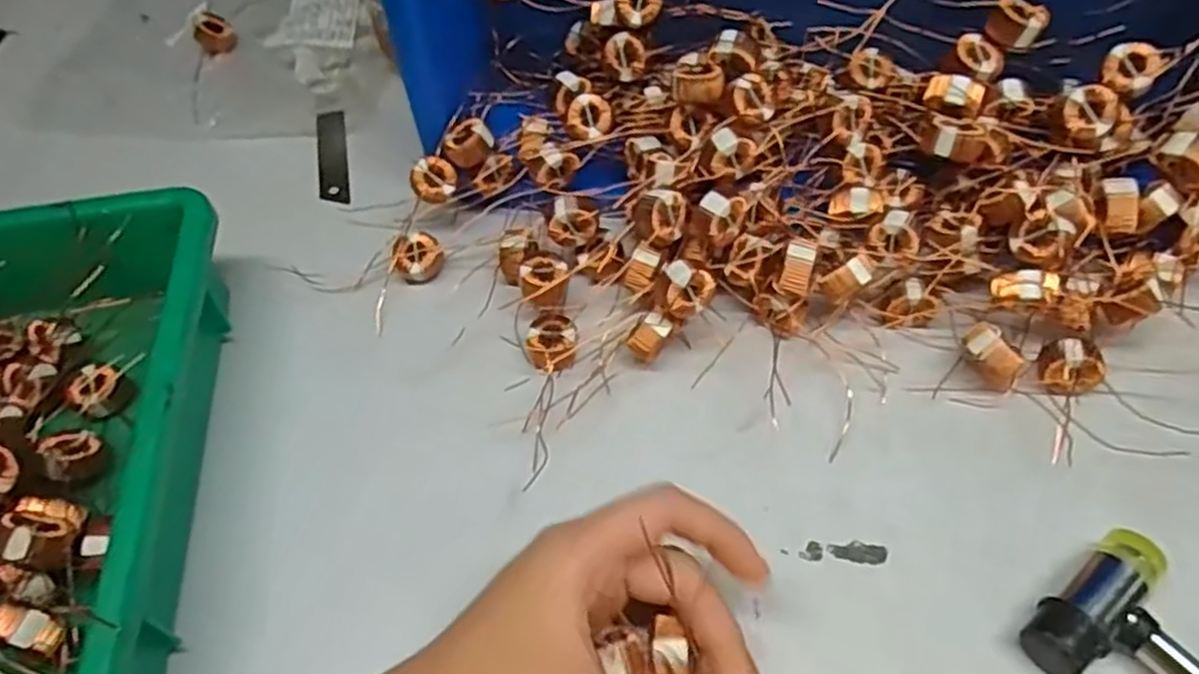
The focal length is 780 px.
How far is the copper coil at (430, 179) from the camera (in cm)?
40.1
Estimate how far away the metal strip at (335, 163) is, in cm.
46.6
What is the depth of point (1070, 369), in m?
0.33
